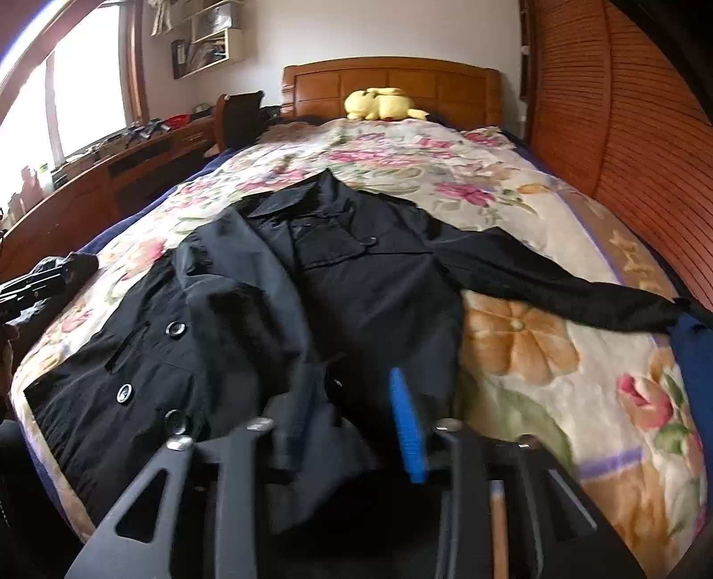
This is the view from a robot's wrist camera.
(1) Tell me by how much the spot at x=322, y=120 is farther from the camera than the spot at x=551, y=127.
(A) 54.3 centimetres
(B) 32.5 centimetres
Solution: A
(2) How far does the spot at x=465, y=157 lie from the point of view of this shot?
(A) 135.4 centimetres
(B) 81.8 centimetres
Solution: B
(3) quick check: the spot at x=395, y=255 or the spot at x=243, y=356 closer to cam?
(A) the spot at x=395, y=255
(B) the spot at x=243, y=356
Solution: B
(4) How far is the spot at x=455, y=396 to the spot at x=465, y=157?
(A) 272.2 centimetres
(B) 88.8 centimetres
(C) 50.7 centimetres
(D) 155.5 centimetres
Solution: B
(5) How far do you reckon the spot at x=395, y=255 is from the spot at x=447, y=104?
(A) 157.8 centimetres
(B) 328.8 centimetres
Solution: A
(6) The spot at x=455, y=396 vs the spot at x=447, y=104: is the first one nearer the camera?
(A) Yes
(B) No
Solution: A
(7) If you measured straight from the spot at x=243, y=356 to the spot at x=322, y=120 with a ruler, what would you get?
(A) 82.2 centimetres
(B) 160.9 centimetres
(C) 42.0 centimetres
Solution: B
